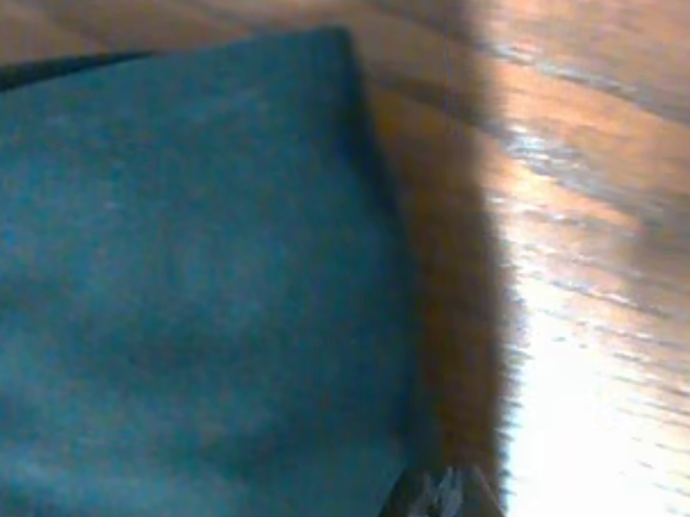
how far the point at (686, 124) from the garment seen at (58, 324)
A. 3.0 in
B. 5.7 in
B

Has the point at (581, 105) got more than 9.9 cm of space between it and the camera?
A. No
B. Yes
B

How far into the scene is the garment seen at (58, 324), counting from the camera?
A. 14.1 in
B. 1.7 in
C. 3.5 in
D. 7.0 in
D

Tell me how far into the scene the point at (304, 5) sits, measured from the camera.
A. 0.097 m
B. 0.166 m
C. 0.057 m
B

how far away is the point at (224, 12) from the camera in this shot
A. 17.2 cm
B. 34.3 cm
A

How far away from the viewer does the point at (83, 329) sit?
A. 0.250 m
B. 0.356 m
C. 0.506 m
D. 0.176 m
D

